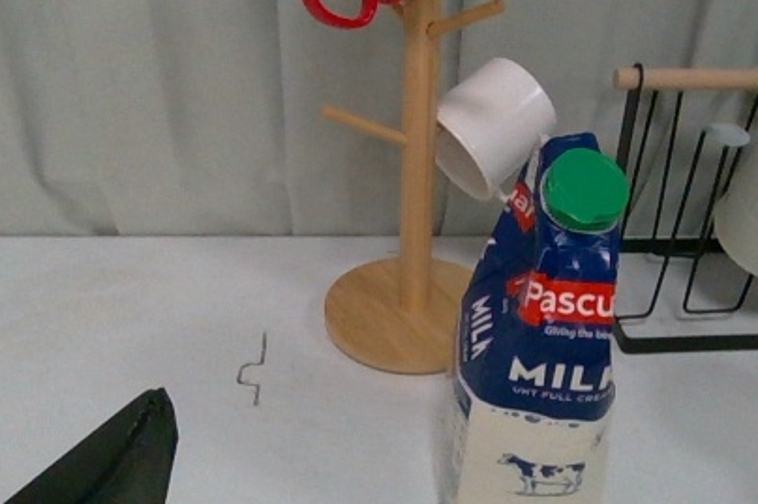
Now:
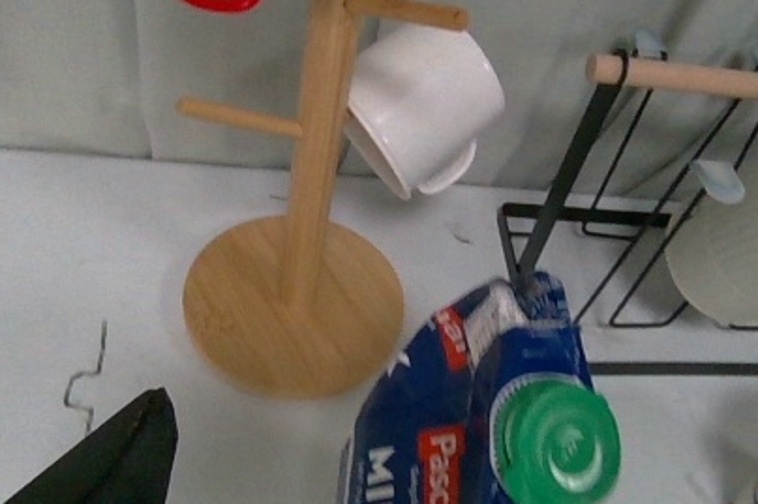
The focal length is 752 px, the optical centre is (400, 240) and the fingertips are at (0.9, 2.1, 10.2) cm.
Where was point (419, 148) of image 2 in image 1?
[497, 155]
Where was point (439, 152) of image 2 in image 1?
[513, 156]
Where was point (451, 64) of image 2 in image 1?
[512, 88]
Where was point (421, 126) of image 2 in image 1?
[496, 136]
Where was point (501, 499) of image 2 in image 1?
[554, 235]
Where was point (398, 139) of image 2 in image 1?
[481, 146]
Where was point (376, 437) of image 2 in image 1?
[477, 295]
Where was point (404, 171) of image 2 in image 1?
[488, 171]
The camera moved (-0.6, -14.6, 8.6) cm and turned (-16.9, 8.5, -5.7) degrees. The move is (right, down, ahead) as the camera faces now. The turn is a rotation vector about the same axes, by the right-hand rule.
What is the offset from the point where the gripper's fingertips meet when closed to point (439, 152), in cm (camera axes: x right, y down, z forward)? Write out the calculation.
Match in image 1: (513, 156)
Lens distortion: small
Corrected for the turn = (513, 156) rotated by (16.9, -8.5, 5.7) degrees = (424, -74)
Disparity in y = -74 - 152 = -226 px
Pixels from centre = -74 - 240 = -314 px
Depth = (focal length * move down - pixels from centre * move ahead) / disparity = (752 * (-14.6) - (-314) * 8.6) / (-226) = (-10979.2 - (-2700.4)) / (-226) = -8278.8 / (-226) = 36.6 cm
Right of the camera = (x - centre x) * depth / focal length = (439 - 400) * 36.6 / 752 = 1.9 cm
Down from the camera = (y - centre y) * depth / focal length = (152 - 240) * 36.6 / 752 = -4.3 cm
Offset = (right, down, depth) - fingertips = (1.9, -4.3, 36.6) - (0.9, 2.1, 10.2) = (1.0, -6.4, 26.4) cm
Between the fingers? no
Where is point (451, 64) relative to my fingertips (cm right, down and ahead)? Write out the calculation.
Match in image 1: (512, 88)
Lens distortion: small
Corrected for the turn = (512, 88) rotated by (16.9, -8.5, 5.7) degrees = (433, -153)
Disparity in y = -153 - 64 = -217 px
Pixels from centre = -153 - 240 = -393 px
Depth = (focal length * move down - pixels from centre * move ahead) / disparity = (752 * (-14.6) - (-393) * 8.6) / (-217) = (-10979.2 - (-3379.8)) / (-217) = -7599.4 / (-217) = 35.0 cm
Right of the camera = (x - centre x) * depth / focal length = (451 - 400) * 35.0 / 752 = 2.4 cm
Down from the camera = (y - centre y) * depth / focal length = (64 - 240) * 35.0 / 752 = -8.2 cm
Offset = (right, down, depth) - fingertips = (2.4, -8.2, 35.0) - (0.9, 2.1, 10.2) = (1.5, -10.3, 24.8) cm
Between the fingers? no
